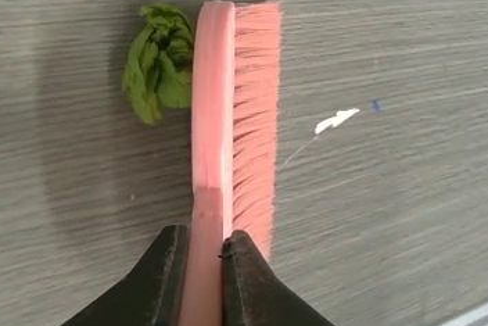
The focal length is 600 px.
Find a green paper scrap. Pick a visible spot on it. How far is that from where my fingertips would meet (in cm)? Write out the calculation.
Where the fingertips would meet: pixel (201, 244), depth ≈ 14.9 cm
Green paper scrap: pixel (157, 61), depth ≈ 22.3 cm
Ahead = object depth - fingertip depth = 22.3 - 14.9 = 7.4 cm
Right of the fingertips ≈ -1.8 cm
Down from the fingertips ≈ -5.9 cm
Straight-line distance = sqrt(ahead^2 + right^2 + down^2) = sqrt(7.4^2 + (-1.8)^2 + (-5.9)^2) = 9.6 cm
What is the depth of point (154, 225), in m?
0.253
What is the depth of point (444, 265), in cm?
38.4
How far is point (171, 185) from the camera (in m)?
0.252
